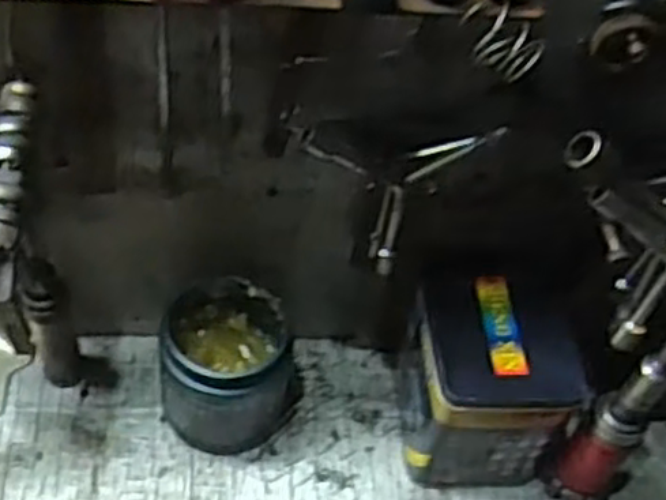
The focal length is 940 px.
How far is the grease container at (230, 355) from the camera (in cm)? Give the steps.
Opposite edges: (230, 276), (230, 455)
Real size ≈ 12.5 cm
Apparent size = 455 - 276 = 179 px
Distance = focal length × real size / apparent size = 940 × 12.5 / 179 = 65.6 cm
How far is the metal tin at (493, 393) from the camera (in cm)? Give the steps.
Opposite edges: (493, 276), (493, 485)
Real size ≈ 14.6 cm
Apparent size = 485 - 276 = 209 px
Distance = focal length × real size / apparent size = 940 × 14.6 / 209 = 65.7 cm
